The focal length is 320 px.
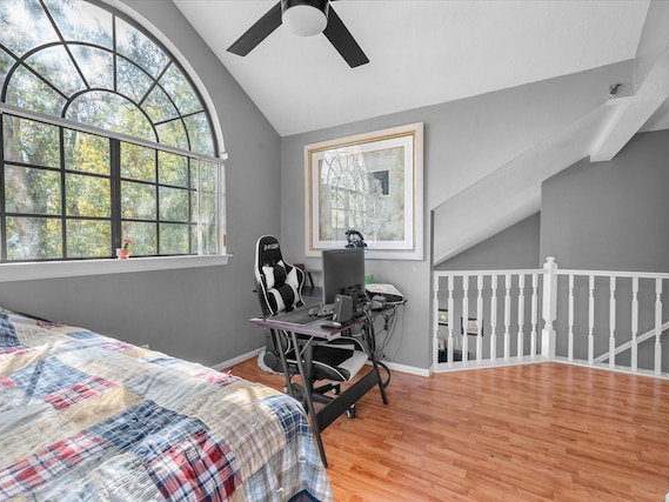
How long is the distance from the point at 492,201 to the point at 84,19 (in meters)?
4.17

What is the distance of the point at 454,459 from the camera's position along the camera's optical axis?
1.83 metres

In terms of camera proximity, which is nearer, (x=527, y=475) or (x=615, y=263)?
(x=527, y=475)

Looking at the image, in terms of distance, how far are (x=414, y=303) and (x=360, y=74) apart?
2.15 meters

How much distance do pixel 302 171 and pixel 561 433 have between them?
317 cm

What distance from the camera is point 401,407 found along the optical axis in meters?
2.42

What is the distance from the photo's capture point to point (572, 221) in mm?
4063

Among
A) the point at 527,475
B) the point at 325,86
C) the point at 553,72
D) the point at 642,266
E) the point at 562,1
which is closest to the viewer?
the point at 527,475

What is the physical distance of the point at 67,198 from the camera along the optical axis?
2.12 m

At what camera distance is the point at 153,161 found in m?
2.61

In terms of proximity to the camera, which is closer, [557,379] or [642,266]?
[557,379]

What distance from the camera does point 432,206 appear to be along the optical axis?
2.94 meters

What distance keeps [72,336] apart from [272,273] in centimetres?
121

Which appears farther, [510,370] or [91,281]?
[510,370]

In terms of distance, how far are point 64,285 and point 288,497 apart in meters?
2.00

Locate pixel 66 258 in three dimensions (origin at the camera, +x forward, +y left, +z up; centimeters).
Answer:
(213, 183, -5)

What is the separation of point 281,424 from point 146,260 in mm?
2007

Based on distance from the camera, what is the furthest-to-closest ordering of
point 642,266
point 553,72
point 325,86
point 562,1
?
point 642,266 → point 325,86 → point 553,72 → point 562,1

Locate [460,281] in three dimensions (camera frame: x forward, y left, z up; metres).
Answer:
(5.82, -2.27, -0.55)

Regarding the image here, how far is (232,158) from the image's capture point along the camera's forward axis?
316cm

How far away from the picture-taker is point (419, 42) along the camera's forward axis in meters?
2.49

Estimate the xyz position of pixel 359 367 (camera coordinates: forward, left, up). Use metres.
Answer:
(2.08, -0.16, -0.76)

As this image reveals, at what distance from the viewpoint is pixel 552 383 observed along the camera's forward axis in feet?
9.08
